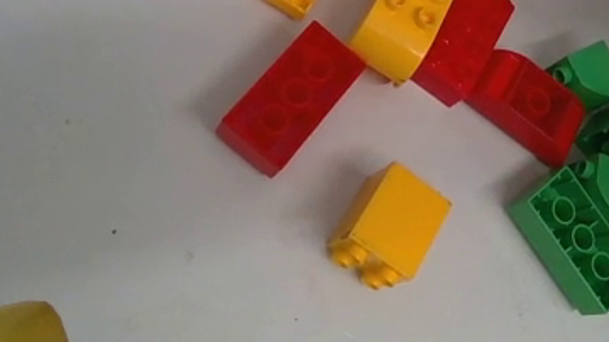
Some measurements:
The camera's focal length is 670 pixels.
If a cover slid in from the right edge of the image, would the red lego @ (281, 109) be hidden before or after the yellow lego @ (391, 224)?
[1] after [2] before
Answer: [1] after
If this photo were rotated 90 degrees clockwise, would the yellow lego @ (391, 224) be below or above the red lego @ (281, 109)?
[1] below [2] above
Answer: [1] below
Which is nearer to bumping into the bottom border of the picture: the yellow brick @ (398, 29) or the yellow lego @ (391, 224)?
[1] the yellow brick [2] the yellow lego
Answer: [2] the yellow lego
If you slide a sheet of paper up over the printed photo from its bottom edge, which of the yellow lego @ (391, 224) or the yellow brick @ (398, 29) gets hidden first?
[1] the yellow lego [2] the yellow brick
Answer: [1] the yellow lego
